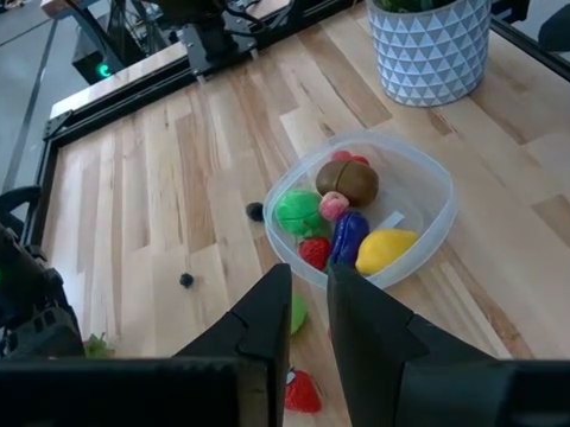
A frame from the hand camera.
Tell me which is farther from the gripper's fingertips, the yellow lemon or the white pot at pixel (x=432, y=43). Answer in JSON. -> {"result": "white pot"}
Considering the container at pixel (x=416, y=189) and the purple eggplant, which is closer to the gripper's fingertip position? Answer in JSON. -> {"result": "purple eggplant"}
